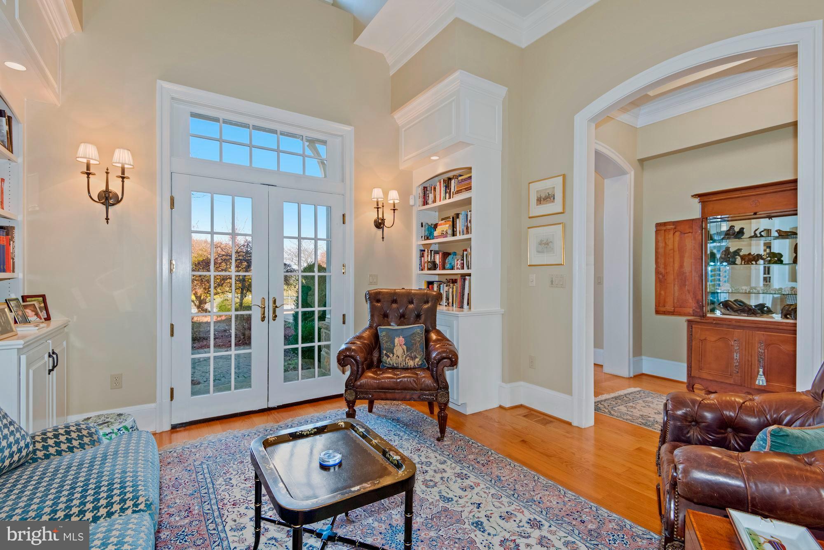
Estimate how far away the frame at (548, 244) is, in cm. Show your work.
Opposite edges: (545, 224), (545, 265)
True span ≈ 36.8 cm
Apparent span = 265 - 224 = 41 px
Focal length ≈ 370 px
Distance from the camera = focal length × true span / apparent span = 370 × 36.8 / 41 = 332.1 cm
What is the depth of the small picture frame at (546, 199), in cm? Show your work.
Opposite edges: (546, 178), (546, 215)
True span ≈ 34.0 cm
Apparent span = 215 - 178 = 37 px
Distance from the camera = focal length × true span / apparent span = 370 × 34.0 / 37 = 340.0 cm
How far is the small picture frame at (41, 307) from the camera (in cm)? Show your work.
Opposite edges: (21, 295), (51, 319)
True span ≈ 25.4 cm
Apparent span = √((51 - 21)² + (319 - 295)²) = 38 px
Distance from the camera = focal length × true span / apparent span = 370 × 25.4 / 38 = 247.3 cm
